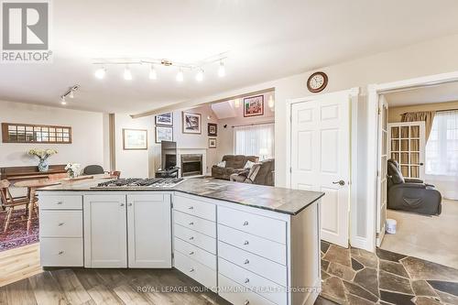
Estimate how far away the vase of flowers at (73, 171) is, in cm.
348.0
